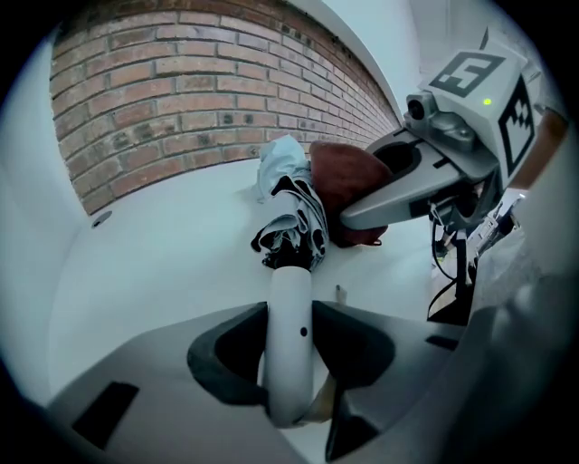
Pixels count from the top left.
- Could you estimate how far point (308, 341) is from the camera?
- Around 0.078 m.
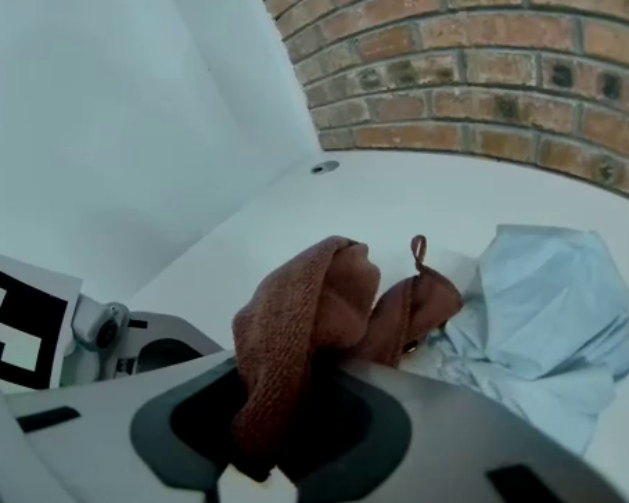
- Could you estimate how far point (410, 255) is from the camera?
- Around 0.224 m.
